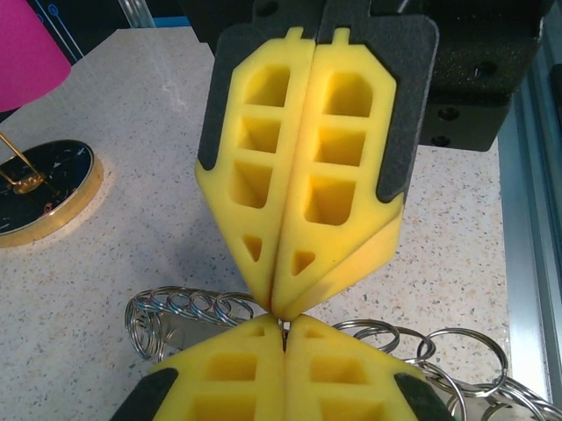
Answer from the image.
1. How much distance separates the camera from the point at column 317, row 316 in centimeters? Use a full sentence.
Measured from the camera, the point at column 317, row 316 is 25.8 cm away.
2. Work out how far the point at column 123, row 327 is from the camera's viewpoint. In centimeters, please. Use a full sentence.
The z-distance from the camera to the point at column 123, row 327 is 27.9 cm.
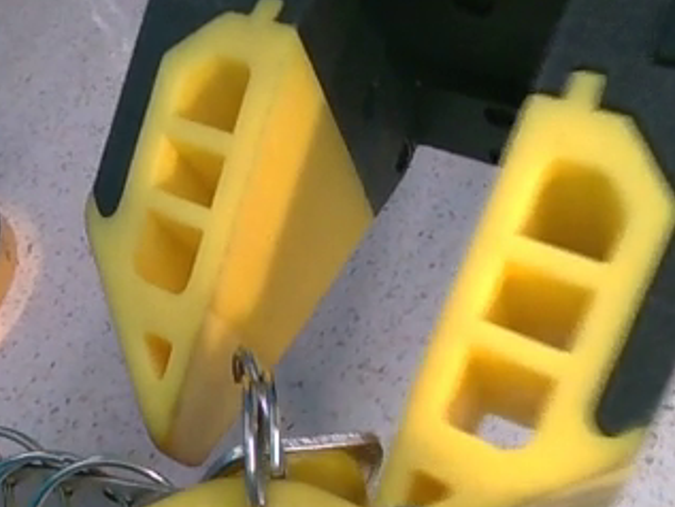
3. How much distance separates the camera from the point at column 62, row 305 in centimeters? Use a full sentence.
Measured from the camera, the point at column 62, row 305 is 43.2 cm away.
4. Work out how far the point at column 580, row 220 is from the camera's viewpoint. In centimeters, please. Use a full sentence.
The z-distance from the camera to the point at column 580, row 220 is 10.6 cm.
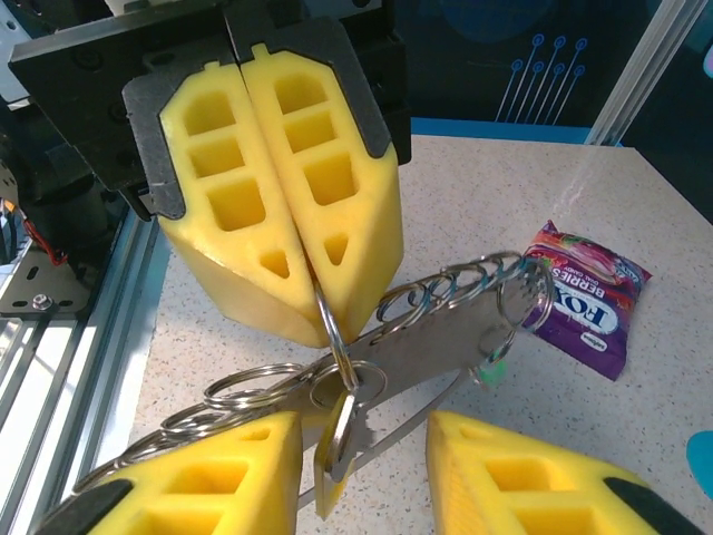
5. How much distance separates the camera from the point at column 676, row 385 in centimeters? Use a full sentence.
Measured from the camera, the point at column 676, row 385 is 40.5 cm away.
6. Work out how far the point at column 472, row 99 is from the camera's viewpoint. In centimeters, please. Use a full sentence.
The z-distance from the camera to the point at column 472, row 99 is 71.7 cm.
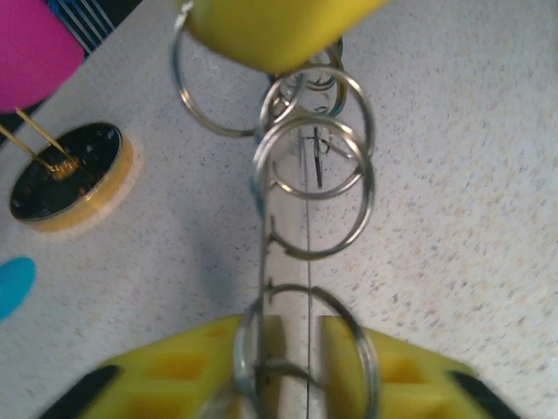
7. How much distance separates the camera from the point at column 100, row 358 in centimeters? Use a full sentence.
Measured from the camera, the point at column 100, row 358 is 27.7 cm away.
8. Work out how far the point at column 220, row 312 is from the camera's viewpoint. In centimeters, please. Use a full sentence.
The z-distance from the camera to the point at column 220, row 312 is 26.9 cm.
